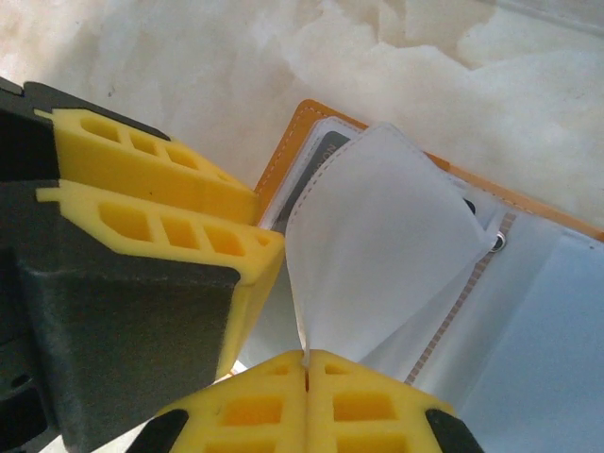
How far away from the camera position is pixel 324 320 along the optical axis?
0.117m

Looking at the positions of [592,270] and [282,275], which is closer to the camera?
[592,270]

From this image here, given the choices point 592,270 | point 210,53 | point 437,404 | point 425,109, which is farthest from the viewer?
point 210,53

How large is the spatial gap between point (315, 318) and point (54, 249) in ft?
0.257

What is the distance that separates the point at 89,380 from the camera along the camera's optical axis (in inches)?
2.64

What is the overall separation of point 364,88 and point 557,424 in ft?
0.384

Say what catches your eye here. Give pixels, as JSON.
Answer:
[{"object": "clear sleeve", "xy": [377, 226]}]

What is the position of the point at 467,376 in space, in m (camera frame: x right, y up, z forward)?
(0.049, -0.043, 0.109)

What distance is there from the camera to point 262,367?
0.262 ft

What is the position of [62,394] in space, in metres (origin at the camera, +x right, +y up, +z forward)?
(-0.044, -0.030, 0.067)

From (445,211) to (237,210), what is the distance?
0.213ft

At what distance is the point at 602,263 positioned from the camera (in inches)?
3.80

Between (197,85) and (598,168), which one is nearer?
(598,168)

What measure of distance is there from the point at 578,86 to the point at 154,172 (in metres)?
0.123

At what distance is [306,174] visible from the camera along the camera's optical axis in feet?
0.454

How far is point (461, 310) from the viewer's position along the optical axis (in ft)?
0.362

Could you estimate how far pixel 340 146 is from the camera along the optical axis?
133mm

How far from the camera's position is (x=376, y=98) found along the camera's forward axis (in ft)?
0.430
